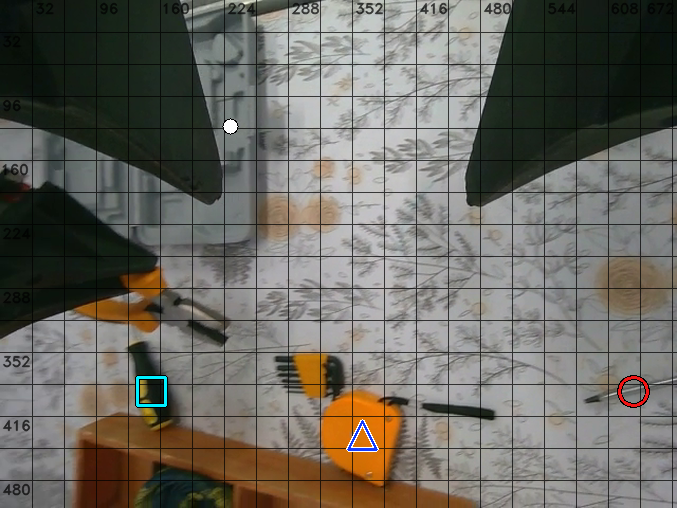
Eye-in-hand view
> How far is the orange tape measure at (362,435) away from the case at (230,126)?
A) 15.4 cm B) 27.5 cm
B
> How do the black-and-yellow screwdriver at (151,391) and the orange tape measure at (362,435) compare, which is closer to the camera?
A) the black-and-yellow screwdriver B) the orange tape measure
B
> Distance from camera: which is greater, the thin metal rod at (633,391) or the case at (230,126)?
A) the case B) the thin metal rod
A
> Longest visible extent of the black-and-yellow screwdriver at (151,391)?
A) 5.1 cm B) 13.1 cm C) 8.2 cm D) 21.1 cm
C
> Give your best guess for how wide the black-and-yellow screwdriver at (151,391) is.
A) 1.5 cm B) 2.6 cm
B
